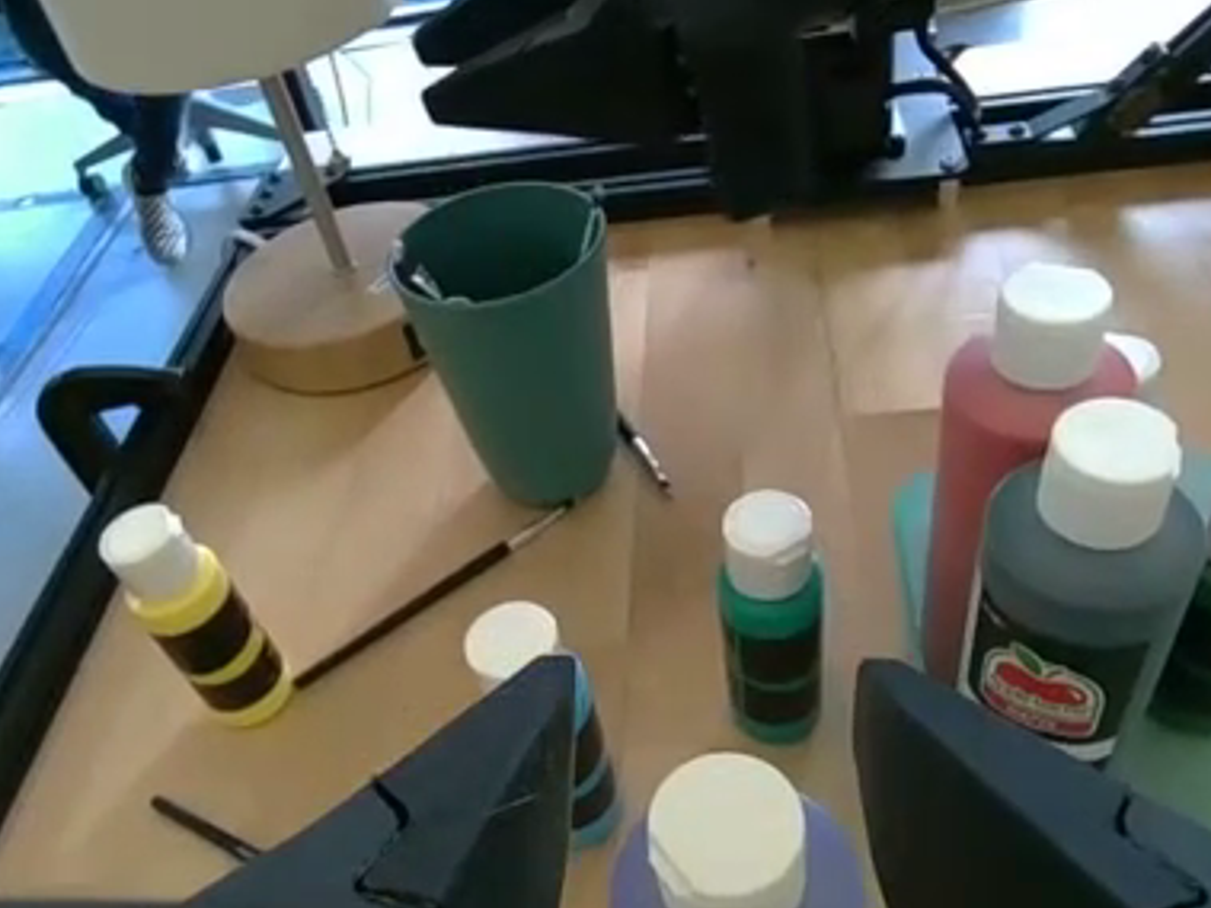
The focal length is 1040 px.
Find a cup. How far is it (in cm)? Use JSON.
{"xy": [516, 340], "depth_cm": 38.5}
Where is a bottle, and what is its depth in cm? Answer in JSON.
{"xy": [726, 893], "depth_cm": 16.9}
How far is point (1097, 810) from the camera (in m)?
0.070
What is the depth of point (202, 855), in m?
0.373
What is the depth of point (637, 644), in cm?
41.0
